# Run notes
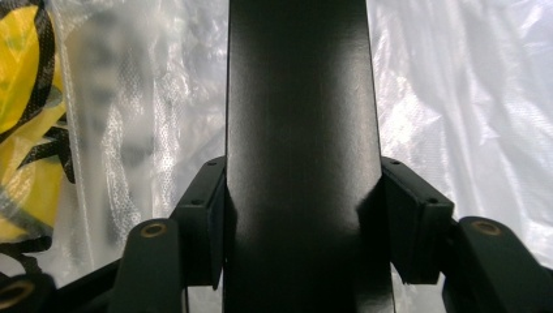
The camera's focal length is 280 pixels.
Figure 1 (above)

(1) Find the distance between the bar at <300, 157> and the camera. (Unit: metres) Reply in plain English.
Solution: Roughly 0.085 meters from the viewpoint.
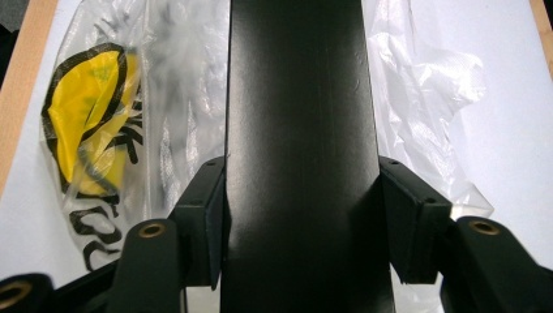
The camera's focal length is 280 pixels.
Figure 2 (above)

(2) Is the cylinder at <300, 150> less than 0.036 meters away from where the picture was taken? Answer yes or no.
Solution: No.
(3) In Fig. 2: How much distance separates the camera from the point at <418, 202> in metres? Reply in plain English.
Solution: 0.067 meters, roughly.
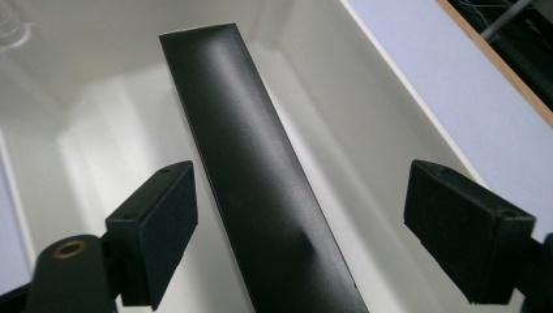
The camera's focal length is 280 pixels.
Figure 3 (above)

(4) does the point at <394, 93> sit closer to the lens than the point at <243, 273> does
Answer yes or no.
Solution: No.
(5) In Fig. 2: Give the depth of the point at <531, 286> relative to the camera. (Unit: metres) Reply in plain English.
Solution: I'd say 0.049 meters.
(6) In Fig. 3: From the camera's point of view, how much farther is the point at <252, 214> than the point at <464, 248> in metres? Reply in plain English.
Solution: That's about 0.065 meters.
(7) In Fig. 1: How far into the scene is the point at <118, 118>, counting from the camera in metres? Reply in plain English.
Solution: I'd estimate 0.130 meters.
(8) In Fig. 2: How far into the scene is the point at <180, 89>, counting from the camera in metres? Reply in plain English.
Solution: Roughly 0.215 meters.
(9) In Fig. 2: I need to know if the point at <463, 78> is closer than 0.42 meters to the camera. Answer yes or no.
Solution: Yes.
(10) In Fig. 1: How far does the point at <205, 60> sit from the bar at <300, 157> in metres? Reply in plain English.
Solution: About 0.099 meters apart.
